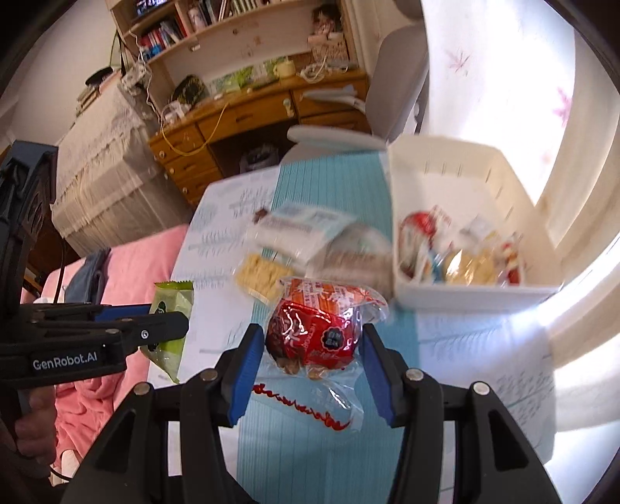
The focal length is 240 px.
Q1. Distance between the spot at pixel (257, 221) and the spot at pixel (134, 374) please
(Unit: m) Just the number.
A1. 0.532

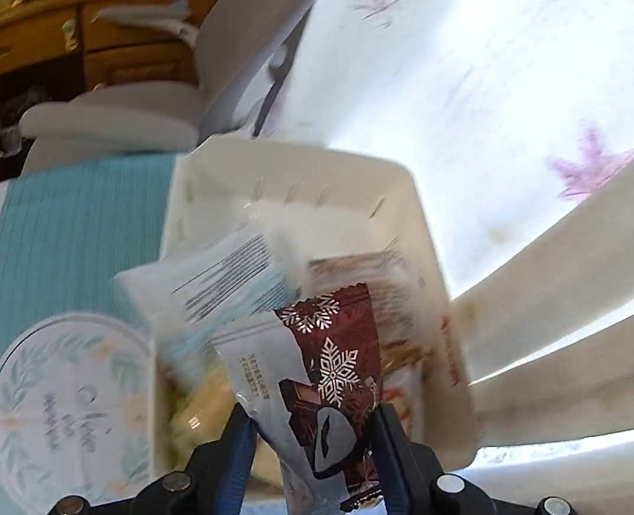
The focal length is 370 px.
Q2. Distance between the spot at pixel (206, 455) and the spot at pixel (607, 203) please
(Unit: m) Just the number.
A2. 0.217

